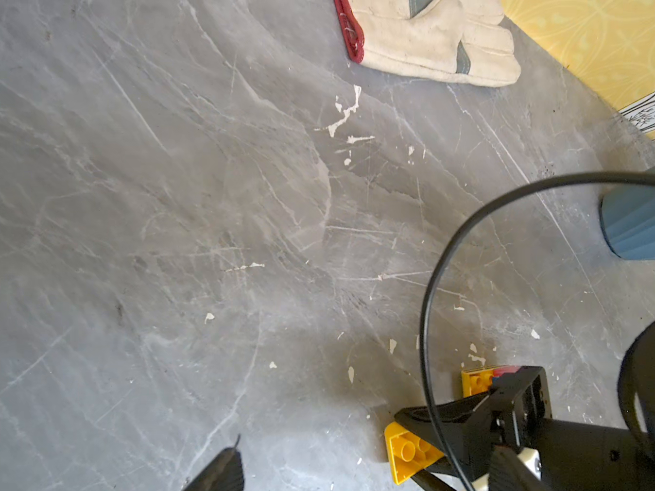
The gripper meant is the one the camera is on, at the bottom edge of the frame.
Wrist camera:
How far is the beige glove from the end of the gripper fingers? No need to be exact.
I'd put it at 15 inches.
